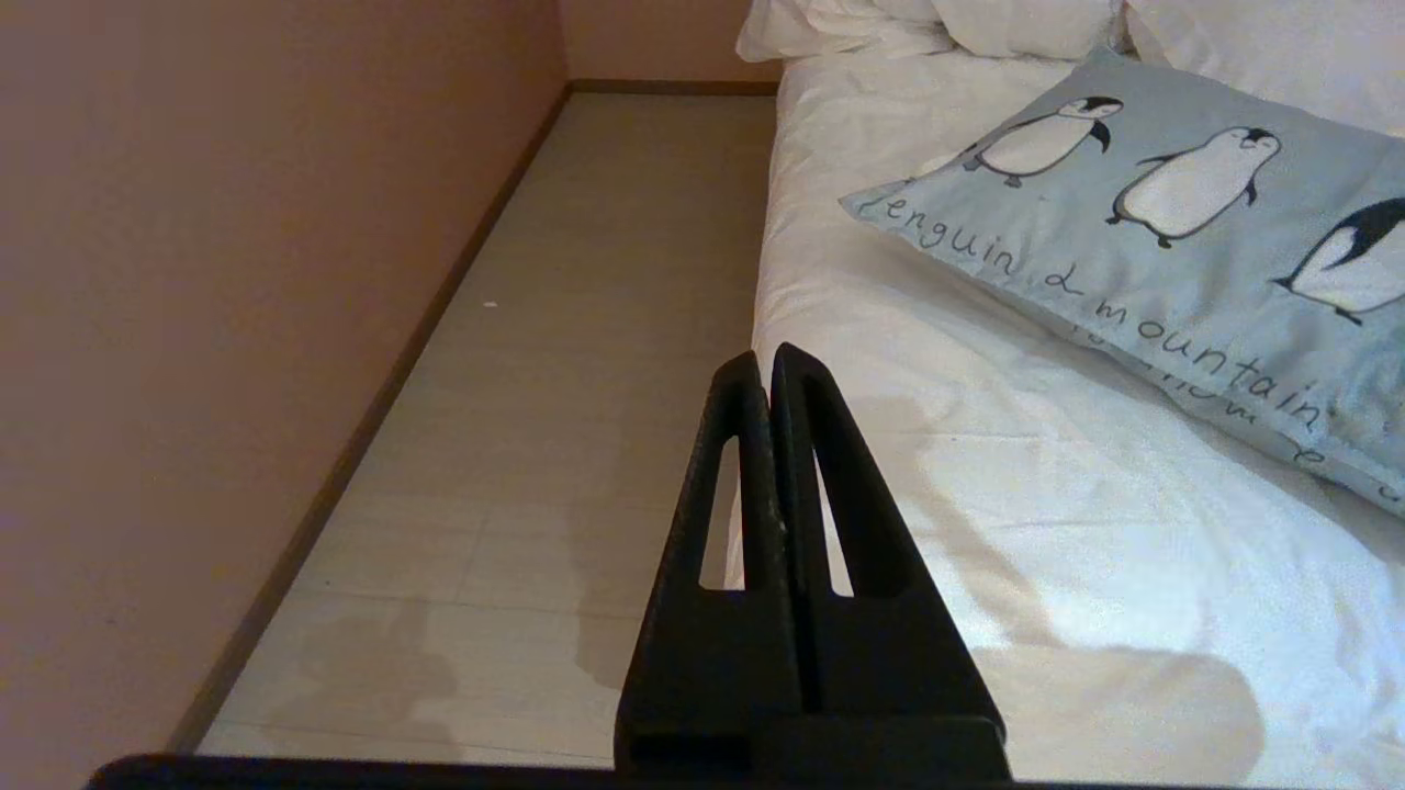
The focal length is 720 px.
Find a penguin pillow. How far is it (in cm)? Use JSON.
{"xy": [1168, 212], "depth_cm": 50.9}
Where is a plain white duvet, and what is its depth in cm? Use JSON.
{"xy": [1168, 577], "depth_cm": 44.7}
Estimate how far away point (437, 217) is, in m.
1.454
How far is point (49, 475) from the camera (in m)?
0.708
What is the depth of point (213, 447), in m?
0.914
